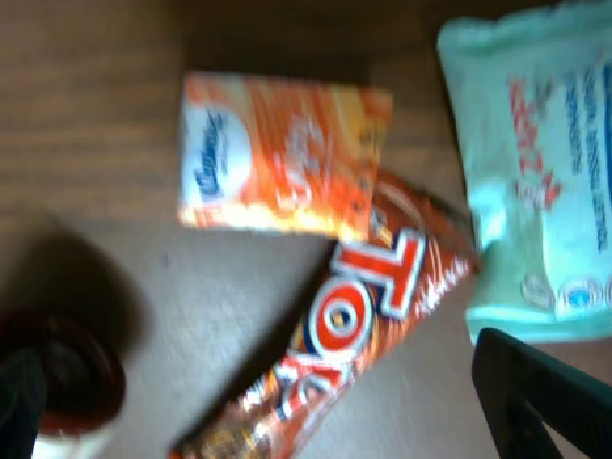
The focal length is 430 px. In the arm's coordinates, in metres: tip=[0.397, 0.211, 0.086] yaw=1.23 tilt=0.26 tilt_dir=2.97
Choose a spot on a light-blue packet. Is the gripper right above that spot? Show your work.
Light-blue packet: at (558, 71)
Going straight down, the gripper lands at: (258, 264)
Offset right in the picture ≈ 0.099 m
Offset up in the picture ≈ 0.076 m
Picture right, in the arm's axes = (cos(yaw), sin(yaw)) = (cos(1.23), sin(1.23)) = (0.334, 0.942)
Picture up, in the arm's axes = (-sin(yaw), cos(yaw)) = (-0.942, 0.334)
Move = offset right * picture right + offset up * picture up = 0.099 * (0.334, 0.942) + 0.076 * (-0.942, 0.334) = (-0.039, 0.119) m
Target = tip + move = (0.397, 0.211) + (-0.039, 0.119) = (0.358, 0.330) m
Length of the move = sqrt((-0.039)^2 + 0.119^2) = 0.125 m
Lined up (within 0.02 m)? 0.125 >= 0.02, so no
